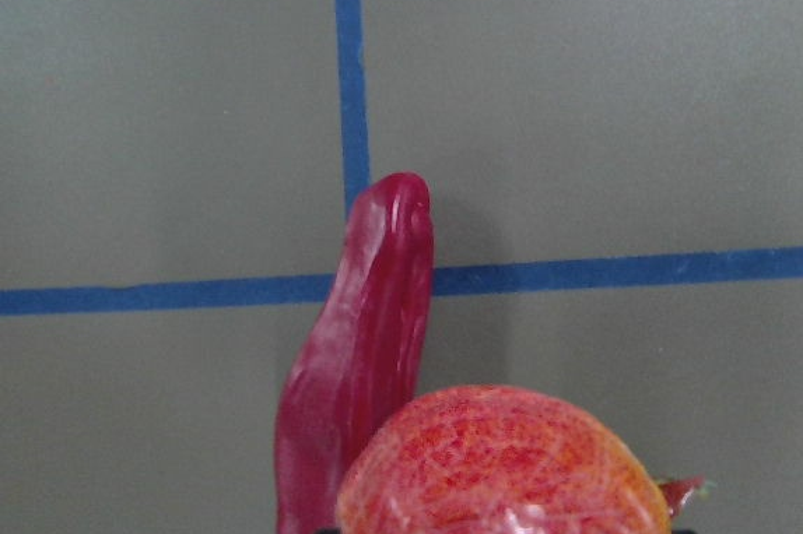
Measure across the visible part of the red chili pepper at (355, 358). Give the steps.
Actual span ≈ 3.7 cm
Edge pixels: (306, 340), (414, 381)
Span in pixels = sqrt((414 - 306)^2 + (381 - 340)^2) = 116 px
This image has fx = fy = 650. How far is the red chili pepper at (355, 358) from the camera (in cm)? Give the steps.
Depth = focal length * actual span / span in pixels = 650 * 3.7 / 116 = 20.7 cm
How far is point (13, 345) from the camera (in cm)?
24.8
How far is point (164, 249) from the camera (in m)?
0.243
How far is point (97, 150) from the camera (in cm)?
25.4
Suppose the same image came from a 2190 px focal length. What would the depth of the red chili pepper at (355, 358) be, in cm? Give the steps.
Depth = focal length * actual span / span in pixels = 2190 * 3.7 / 116 = 69.9 cm
